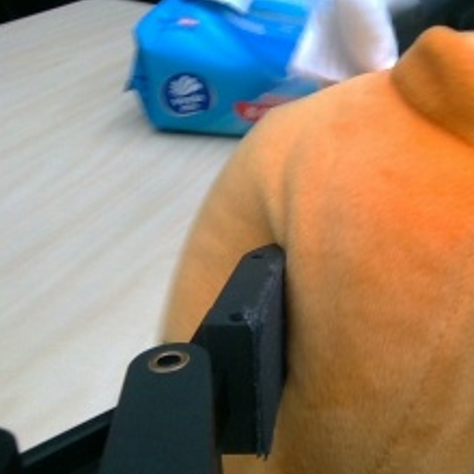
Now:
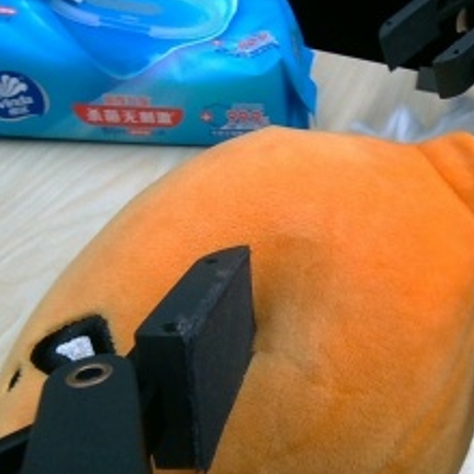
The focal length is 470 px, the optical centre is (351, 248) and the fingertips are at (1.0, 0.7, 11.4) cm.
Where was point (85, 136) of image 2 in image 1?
[239, 131]
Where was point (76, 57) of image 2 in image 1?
[244, 61]
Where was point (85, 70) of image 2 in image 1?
[250, 72]
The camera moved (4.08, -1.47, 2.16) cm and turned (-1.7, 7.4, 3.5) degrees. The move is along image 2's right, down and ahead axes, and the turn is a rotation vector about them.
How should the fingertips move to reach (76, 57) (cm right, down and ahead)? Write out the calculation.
Same point in image 1: (244, 61)
Lens distortion: small
Corrected for the turn = (244, 61) rotated by (1.7, -7.4, -3.5) degrees = (164, 46)
Disparity in x = 164 - 76 = 88 px
Pixels from centre = 164 - 351 = -187 px
Depth = (focal length × move right - pixels from centre × move ahead) / disparity = (470 × 4.08 - (-187) × 2.16) / 88 = (1917.6 - (-403.92)) / 88 = 2321.52 / 88 = 26.4 cm
Right of the camera ≈ -15.6 cm
Down from the camera ≈ -10.9 cm
Offset = (right, down, depth) - fingertips = (-15.6, -10.9, 26.4) - (1.0, 0.7, 11.4) = (-16.6, -11.6, 15.0) cm
Between the fingers? no
